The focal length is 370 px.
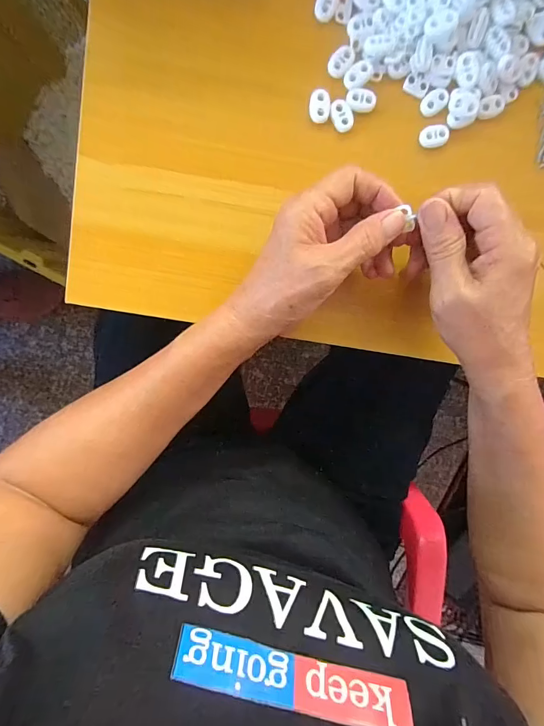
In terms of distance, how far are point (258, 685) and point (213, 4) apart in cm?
42.5

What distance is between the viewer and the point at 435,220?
23.6 centimetres

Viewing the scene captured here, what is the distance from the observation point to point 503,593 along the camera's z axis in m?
0.297

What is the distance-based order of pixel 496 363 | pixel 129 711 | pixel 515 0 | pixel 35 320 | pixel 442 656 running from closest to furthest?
pixel 129 711 < pixel 442 656 < pixel 496 363 < pixel 515 0 < pixel 35 320

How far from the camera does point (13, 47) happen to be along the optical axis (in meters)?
0.593

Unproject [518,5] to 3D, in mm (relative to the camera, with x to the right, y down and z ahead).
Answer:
(180, -260, 272)

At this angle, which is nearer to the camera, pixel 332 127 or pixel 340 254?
pixel 340 254

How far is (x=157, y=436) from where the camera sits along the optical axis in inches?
11.40

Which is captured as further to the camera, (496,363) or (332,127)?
(332,127)

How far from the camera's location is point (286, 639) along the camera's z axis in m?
0.179

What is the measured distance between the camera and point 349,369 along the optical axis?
1.532 ft

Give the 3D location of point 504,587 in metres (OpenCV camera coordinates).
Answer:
(0.184, 0.178, 0.296)

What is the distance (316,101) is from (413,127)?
0.079 meters

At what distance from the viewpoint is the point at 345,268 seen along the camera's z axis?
234 millimetres

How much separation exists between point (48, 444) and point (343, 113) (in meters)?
0.327

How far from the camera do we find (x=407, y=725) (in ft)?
0.539

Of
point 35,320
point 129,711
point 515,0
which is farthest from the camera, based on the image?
point 35,320

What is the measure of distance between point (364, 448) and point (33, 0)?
84.6cm

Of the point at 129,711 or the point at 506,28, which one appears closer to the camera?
the point at 129,711

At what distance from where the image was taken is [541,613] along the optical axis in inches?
10.74

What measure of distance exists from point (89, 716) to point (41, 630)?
4.0cm

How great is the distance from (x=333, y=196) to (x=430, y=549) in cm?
37.9

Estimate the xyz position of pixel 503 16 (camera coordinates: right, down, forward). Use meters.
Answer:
(0.168, -0.250, 0.270)
